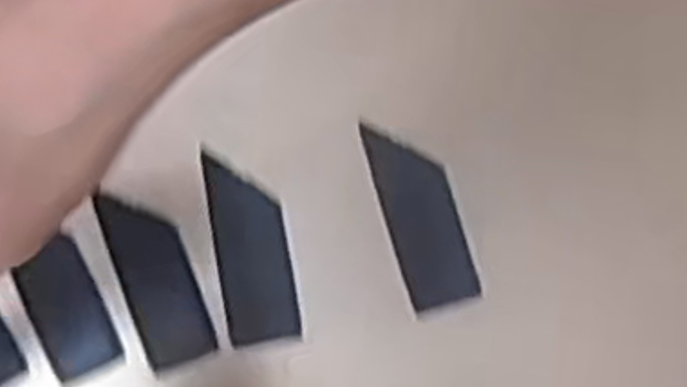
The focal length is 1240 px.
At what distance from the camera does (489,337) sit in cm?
39.2

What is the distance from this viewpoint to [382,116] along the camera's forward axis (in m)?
0.405

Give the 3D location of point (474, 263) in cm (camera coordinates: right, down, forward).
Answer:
(4.2, 2.2, 39.7)

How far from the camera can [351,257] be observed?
1.312ft

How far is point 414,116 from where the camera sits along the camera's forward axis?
40.4 centimetres

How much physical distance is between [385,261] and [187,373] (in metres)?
0.072

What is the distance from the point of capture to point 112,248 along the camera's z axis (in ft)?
1.328

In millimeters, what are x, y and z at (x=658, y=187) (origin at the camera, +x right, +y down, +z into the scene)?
(103, -2, 399)

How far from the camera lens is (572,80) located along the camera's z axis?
1.306 feet

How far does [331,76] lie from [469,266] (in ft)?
0.249

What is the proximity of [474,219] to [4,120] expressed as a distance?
0.156 m

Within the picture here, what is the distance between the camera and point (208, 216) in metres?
0.406

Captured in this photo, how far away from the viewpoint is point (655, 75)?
397 mm

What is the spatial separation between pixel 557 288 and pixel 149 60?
15.5cm

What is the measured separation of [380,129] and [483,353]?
80 millimetres

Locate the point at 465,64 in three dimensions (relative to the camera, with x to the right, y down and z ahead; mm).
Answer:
(39, -41, 399)

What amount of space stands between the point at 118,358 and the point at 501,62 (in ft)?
0.505

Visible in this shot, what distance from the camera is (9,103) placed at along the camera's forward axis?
1.012 feet
